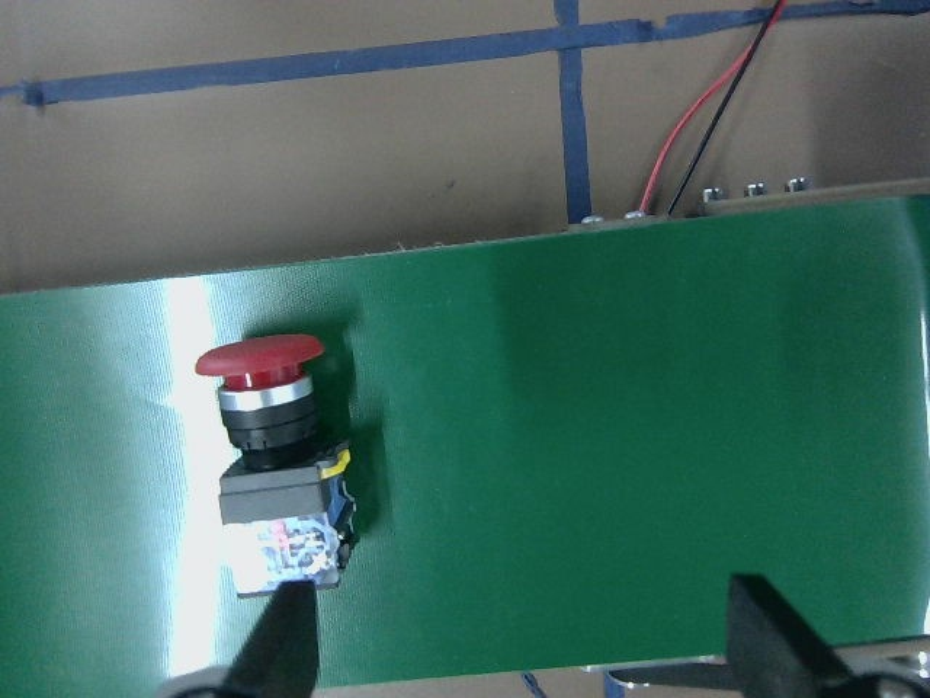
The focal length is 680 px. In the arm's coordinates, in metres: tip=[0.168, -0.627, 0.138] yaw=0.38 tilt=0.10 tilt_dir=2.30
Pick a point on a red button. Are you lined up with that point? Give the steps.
Red button: pixel (263, 362)
Going straight down, the gripper lands at: (510, 511)
Error right in the image ≈ -0.077 m
Error up in the image ≈ 0.055 m
Image right, in the arm's axes = (cos(yaw), sin(yaw)) = (cos(0.38), sin(0.38)) = (0.929, 0.371)
Image up, in the arm's axes = (-sin(yaw), cos(yaw)) = (-0.371, 0.929)
Move = error right × image right + error up × image up = -0.077 × (0.929, 0.371) + 0.055 × (-0.371, 0.929) = (-0.092, 0.023) m
New position = tip + move = (0.168, -0.627) + (-0.092, 0.023) = (0.076, -0.604) m
Length of the move = √((-0.092)² + 0.023²) = 0.095 m
Lined up (within 0.02 m)? 0.095 ≥ 0.02, so no
